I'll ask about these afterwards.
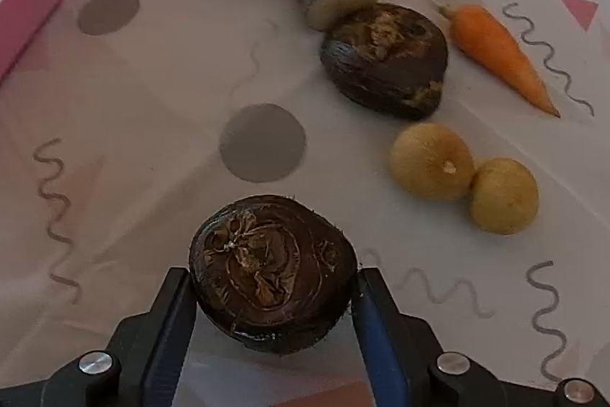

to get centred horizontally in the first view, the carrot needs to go left.
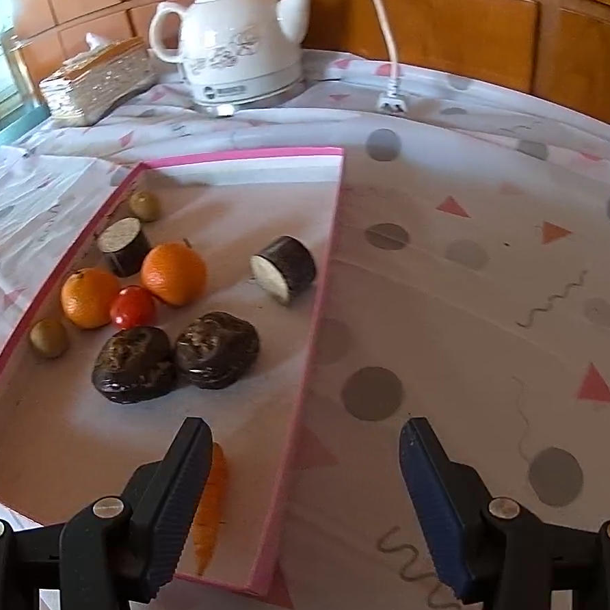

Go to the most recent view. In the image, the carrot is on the left.
